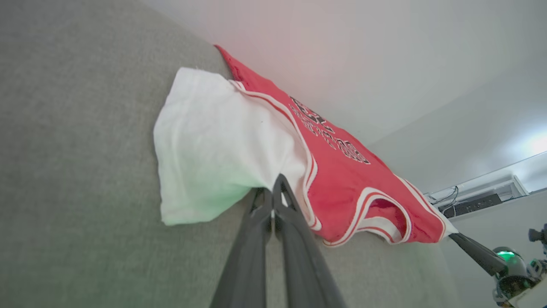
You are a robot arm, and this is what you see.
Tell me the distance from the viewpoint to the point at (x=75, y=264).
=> Around 10.7cm
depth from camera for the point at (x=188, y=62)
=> Around 24.4cm
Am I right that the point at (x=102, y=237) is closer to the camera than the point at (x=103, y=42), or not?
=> Yes
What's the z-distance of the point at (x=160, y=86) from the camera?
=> Around 20.0cm
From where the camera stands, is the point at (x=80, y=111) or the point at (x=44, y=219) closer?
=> The point at (x=44, y=219)
